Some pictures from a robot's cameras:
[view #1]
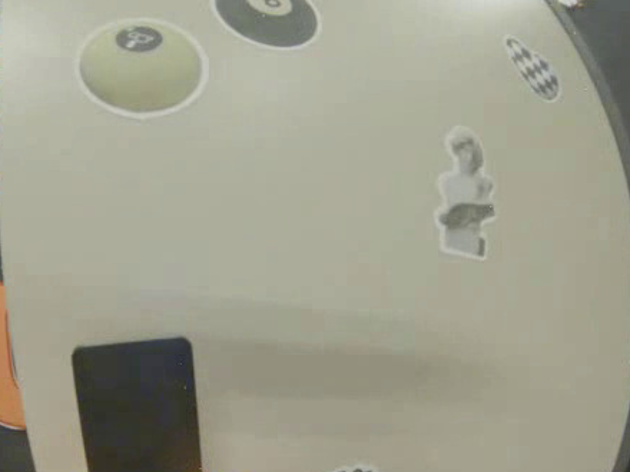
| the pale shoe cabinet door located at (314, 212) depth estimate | 15.7 cm |
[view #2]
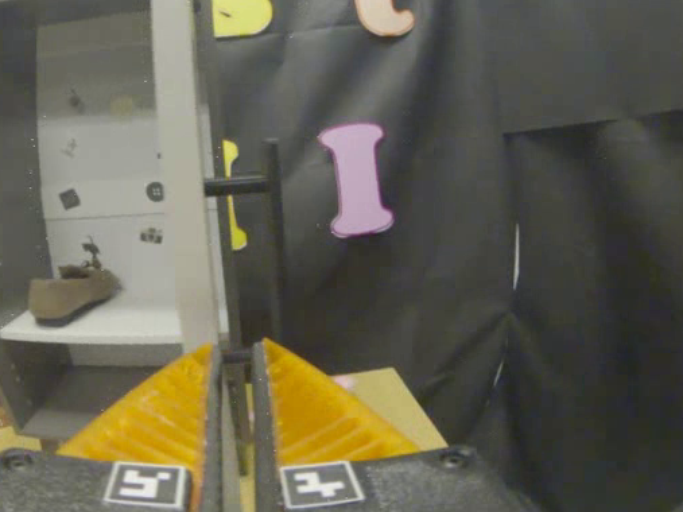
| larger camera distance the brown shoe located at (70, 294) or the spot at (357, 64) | the spot at (357, 64) |
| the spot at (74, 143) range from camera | 22.3 cm |
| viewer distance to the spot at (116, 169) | 23.4 cm |
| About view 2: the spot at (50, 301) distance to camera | 18.5 cm |
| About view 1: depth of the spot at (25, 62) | 12.6 cm |
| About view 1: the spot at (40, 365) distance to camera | 11.1 cm |
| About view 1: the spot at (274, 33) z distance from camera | 16.4 cm |
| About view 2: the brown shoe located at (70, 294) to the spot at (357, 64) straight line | 36.4 cm |
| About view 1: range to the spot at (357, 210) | 16.5 cm |
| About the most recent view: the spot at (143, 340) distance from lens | 20.0 cm |
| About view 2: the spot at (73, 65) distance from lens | 20.9 cm |
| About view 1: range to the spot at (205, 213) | 14.0 cm |
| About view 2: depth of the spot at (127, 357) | 26.8 cm |
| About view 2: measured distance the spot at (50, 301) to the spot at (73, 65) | 16.7 cm |
